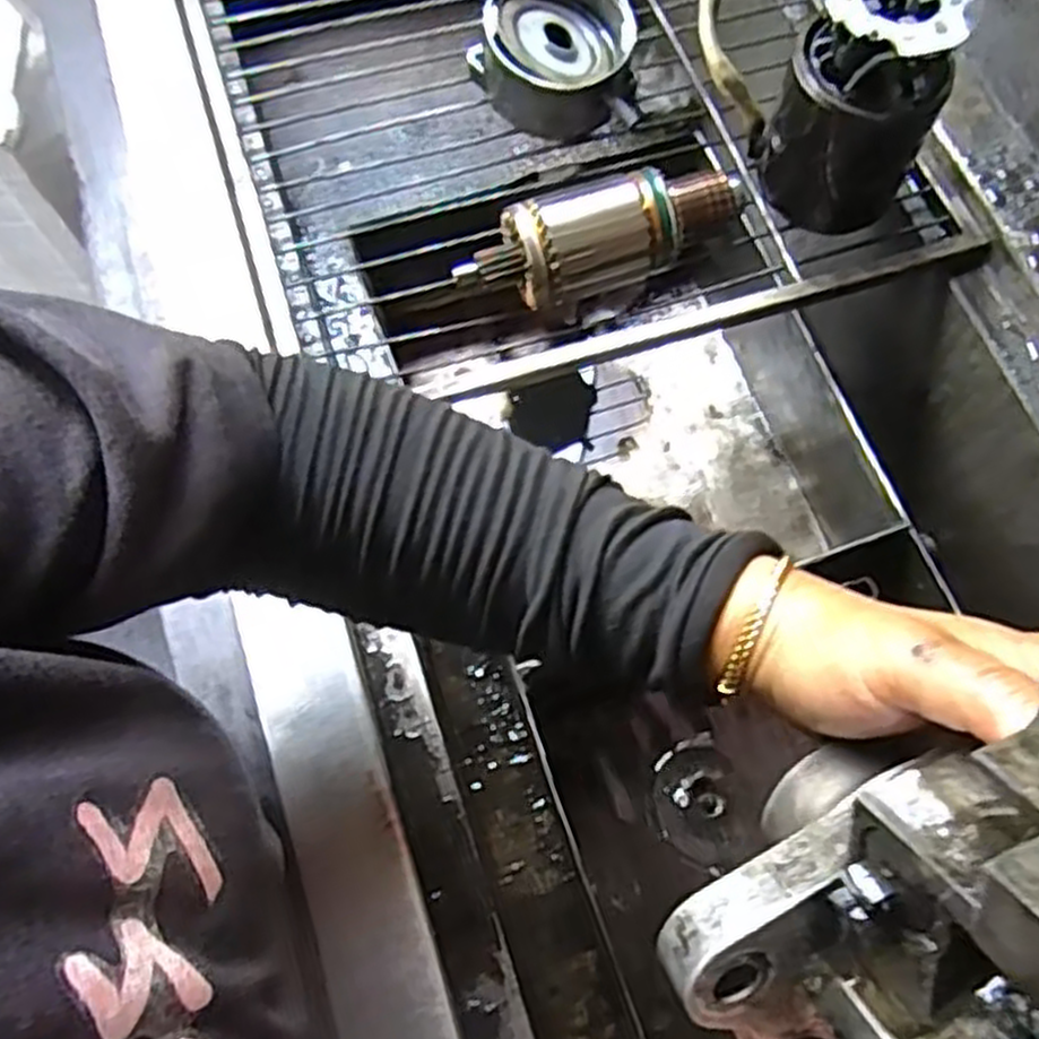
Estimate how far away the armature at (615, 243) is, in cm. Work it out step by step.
Opposite edges: (451, 283), (743, 206)
Actual span ≈ 17.5 cm
Span in pixels = √((743 − 451)² + (283 − 206)²) = 302 px
Focal length ≈ 900 px
Distance from the camera = focal length × actual span ÷ span in pixels = 900 × 17.5 ÷ 302 = 52.2 cm
